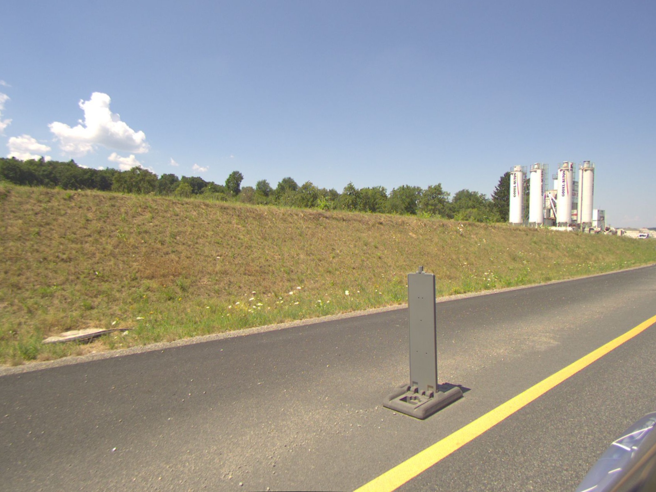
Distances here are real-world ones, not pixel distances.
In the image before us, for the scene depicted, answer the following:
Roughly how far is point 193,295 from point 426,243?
13.8 m

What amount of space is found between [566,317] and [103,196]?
40.3ft

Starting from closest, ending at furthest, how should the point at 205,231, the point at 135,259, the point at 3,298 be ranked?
1. the point at 3,298
2. the point at 135,259
3. the point at 205,231

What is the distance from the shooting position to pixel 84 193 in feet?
37.7

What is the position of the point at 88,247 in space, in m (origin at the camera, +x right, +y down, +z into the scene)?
(-6.03, 0.03, 9.82)

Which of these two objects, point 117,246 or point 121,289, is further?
point 117,246

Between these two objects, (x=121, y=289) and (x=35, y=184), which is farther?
(x=35, y=184)

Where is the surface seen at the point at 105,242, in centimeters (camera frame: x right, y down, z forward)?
(-583, -10, 1027)

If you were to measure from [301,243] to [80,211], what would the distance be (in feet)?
24.0

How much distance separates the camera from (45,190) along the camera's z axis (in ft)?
35.3

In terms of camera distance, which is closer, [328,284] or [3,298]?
[3,298]

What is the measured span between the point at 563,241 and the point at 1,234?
38306 mm

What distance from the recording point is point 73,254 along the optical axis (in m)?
9.45

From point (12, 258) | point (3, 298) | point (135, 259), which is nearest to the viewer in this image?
point (3, 298)

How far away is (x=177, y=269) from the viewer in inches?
419

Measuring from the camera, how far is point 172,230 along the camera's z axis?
39.3 feet

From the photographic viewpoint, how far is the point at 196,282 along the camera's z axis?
10557 mm

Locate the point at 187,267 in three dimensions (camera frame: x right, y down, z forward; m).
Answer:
(-3.88, 0.56, 10.93)

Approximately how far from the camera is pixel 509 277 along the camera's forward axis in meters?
20.5

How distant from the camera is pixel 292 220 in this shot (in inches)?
647

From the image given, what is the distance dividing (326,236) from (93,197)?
8438mm

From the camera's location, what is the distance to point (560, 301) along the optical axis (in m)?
11.1

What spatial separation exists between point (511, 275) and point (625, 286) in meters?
6.18
